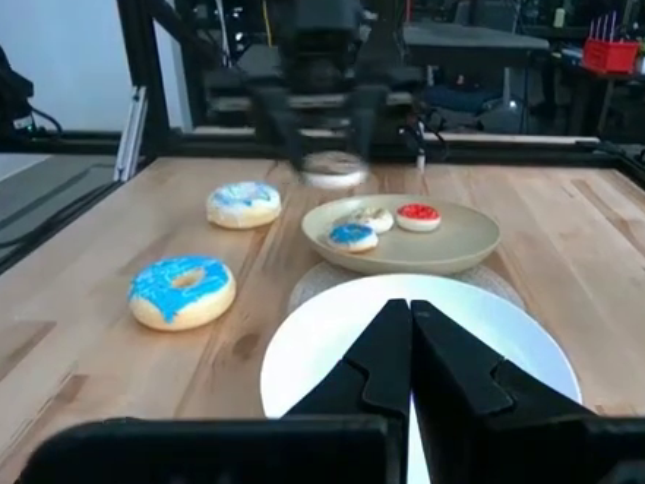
which nearer pixel (388, 95) vs pixel (164, 145): pixel (388, 95)
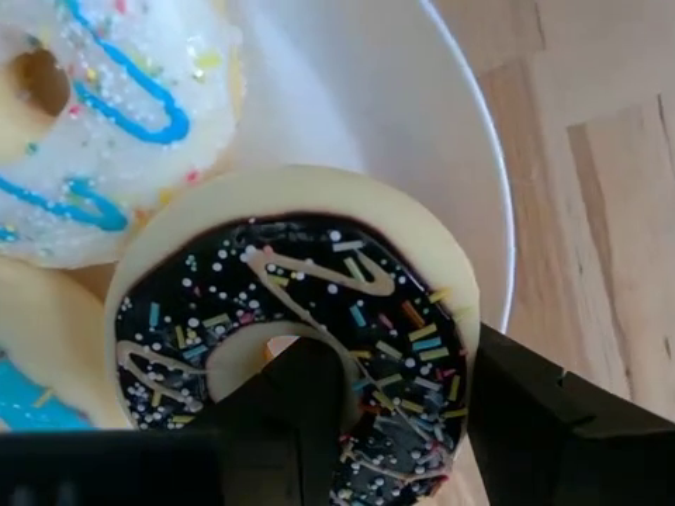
which nearer pixel (336, 387) vs pixel (296, 58): pixel (336, 387)
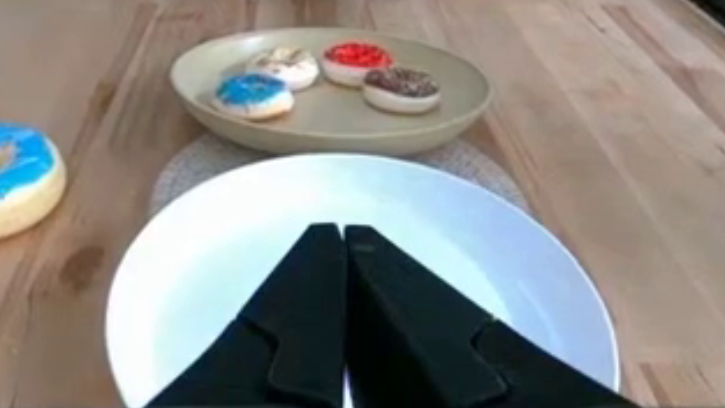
which nearer pixel (82, 212) vs pixel (163, 360): pixel (163, 360)
